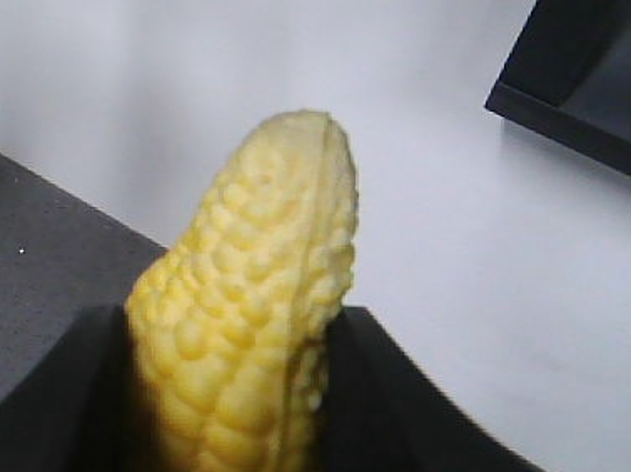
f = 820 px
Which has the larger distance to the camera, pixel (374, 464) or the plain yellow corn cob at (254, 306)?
The plain yellow corn cob at (254, 306).
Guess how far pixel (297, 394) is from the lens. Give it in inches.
3.6 inches.
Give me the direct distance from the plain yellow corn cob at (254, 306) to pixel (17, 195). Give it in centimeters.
69.8 centimeters.
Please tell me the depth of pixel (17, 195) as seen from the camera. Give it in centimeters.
74.9 centimeters.
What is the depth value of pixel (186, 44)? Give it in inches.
24.5 inches.
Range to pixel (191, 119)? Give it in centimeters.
66.1 centimeters.
